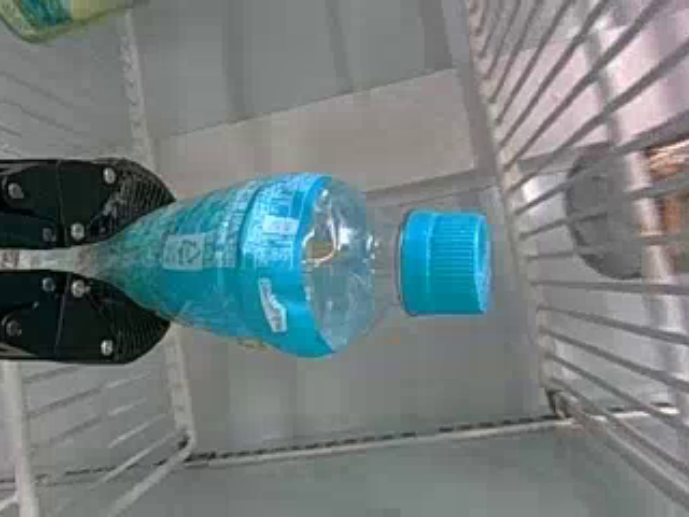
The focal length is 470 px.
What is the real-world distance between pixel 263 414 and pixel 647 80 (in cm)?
34.7

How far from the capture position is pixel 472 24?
0.35 m

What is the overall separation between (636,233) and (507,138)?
160mm

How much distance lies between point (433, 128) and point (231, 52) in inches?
7.54

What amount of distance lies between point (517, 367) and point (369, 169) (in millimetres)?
195

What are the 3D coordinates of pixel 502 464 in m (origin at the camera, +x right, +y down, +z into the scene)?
(0.092, 0.121, 0.280)

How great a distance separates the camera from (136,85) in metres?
0.40

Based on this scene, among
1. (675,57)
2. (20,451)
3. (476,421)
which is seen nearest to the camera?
(675,57)

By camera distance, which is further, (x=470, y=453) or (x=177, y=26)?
(x=177, y=26)

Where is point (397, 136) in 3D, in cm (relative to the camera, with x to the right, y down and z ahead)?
(4.2, -9.8, 38.0)

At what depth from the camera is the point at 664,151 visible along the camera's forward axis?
7.89 inches

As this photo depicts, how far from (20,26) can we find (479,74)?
0.30 metres

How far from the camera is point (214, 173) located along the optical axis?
0.40m

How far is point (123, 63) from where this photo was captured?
1.304ft

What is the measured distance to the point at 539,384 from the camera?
1.205 ft

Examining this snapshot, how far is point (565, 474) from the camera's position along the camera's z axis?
0.26 metres

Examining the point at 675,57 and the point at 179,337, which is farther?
the point at 179,337

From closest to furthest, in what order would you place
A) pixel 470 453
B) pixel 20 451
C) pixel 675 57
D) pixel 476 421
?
pixel 675 57
pixel 20 451
pixel 470 453
pixel 476 421

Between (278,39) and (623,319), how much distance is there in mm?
356

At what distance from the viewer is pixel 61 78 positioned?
1.300ft

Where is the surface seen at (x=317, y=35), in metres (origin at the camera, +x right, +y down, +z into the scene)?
(-0.024, -0.194, 0.403)

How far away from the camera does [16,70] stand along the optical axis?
1.315 ft

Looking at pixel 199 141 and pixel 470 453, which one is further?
pixel 199 141
